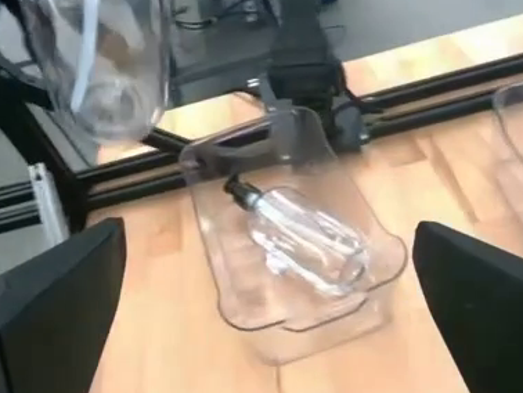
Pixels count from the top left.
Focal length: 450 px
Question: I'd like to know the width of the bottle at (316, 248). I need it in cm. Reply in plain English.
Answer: Maybe 9.6 cm.

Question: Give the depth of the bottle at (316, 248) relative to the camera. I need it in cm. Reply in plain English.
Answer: The camera is 50.4 cm from the bottle at (316, 248).

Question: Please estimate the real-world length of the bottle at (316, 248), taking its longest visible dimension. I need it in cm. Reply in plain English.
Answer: around 19.3 cm

